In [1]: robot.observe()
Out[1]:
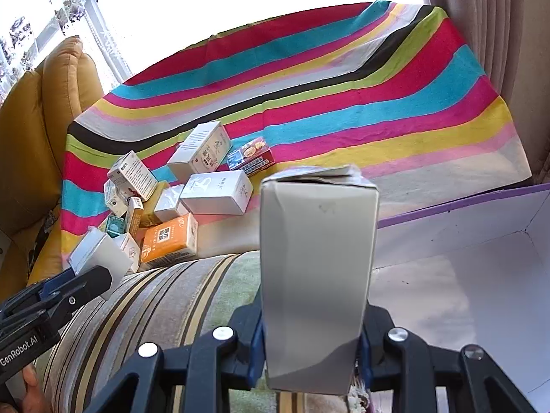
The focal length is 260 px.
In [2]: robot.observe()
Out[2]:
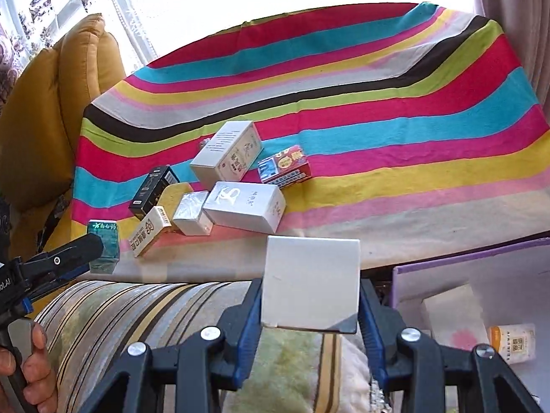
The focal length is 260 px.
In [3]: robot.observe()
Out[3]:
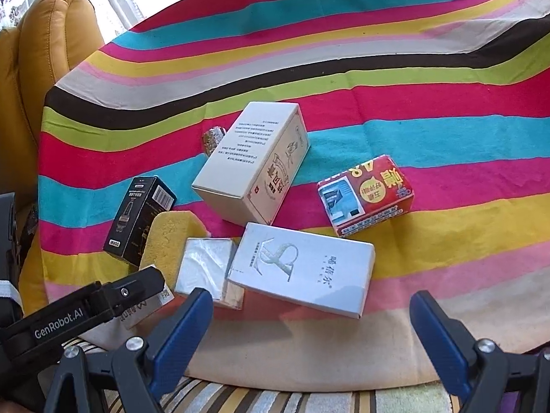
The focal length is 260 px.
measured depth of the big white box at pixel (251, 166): 17 cm
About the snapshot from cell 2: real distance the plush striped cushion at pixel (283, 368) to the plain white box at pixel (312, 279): 8 cm
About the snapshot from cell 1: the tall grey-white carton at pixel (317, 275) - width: 3 cm
